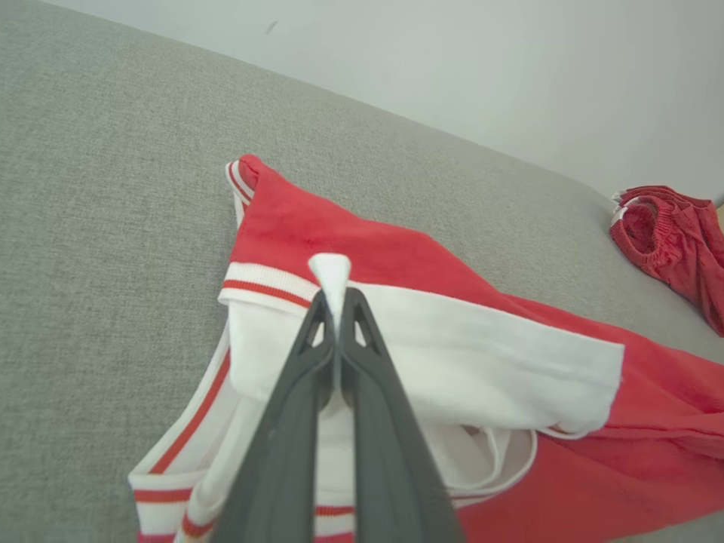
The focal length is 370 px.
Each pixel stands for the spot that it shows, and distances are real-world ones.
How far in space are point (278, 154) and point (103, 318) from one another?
15.1cm

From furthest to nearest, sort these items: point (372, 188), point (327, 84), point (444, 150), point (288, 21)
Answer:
point (327, 84) > point (288, 21) > point (444, 150) > point (372, 188)

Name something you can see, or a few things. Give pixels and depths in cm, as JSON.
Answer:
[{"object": "pale wall", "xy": [529, 59], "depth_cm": 57.3}]

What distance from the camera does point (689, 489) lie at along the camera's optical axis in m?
0.21

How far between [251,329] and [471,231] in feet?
0.66

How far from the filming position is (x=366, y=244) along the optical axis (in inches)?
6.96

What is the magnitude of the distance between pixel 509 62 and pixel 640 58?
251mm

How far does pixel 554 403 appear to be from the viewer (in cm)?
14.4

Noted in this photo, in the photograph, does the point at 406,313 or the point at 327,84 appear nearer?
the point at 406,313

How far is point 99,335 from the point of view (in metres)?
0.12

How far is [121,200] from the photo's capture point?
0.16 meters

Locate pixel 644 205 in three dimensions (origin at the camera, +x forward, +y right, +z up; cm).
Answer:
(42.8, 32.3, 7.5)

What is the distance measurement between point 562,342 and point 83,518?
0.17 m

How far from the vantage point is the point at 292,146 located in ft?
0.82

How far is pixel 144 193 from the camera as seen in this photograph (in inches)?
6.60

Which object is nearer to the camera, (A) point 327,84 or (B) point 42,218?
(B) point 42,218

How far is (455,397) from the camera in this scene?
0.14m

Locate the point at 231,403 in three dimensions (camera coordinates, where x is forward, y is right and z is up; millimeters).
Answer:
(127, -47, -48)
